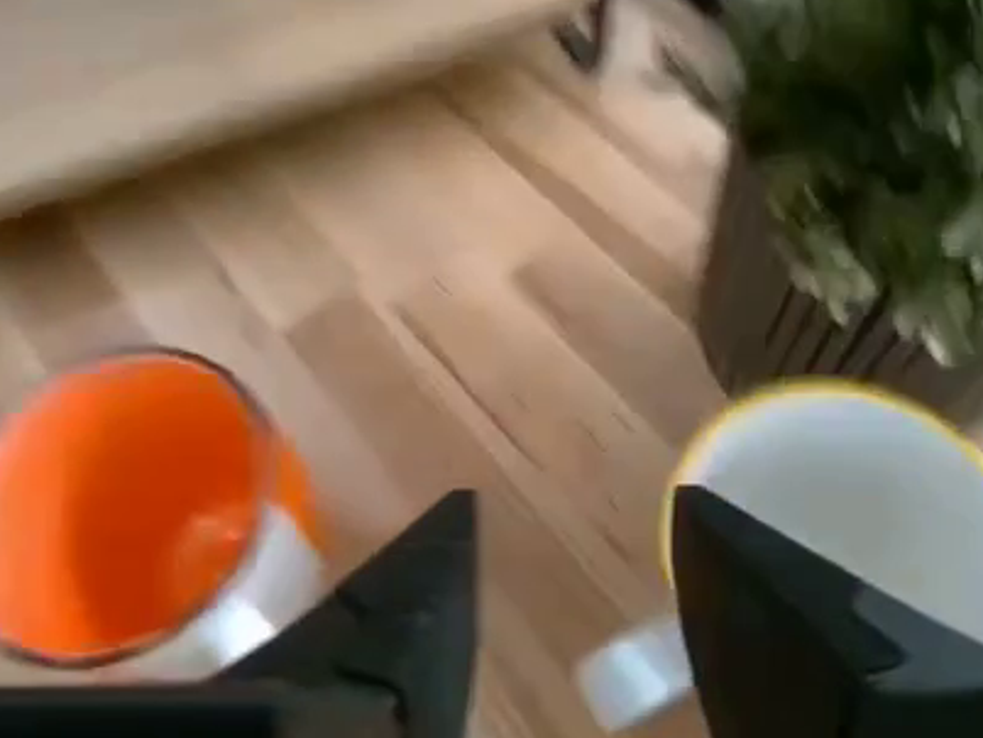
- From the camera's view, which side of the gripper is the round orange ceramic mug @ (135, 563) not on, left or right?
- Right
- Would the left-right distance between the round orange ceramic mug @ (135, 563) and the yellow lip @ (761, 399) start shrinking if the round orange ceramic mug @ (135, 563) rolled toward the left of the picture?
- No
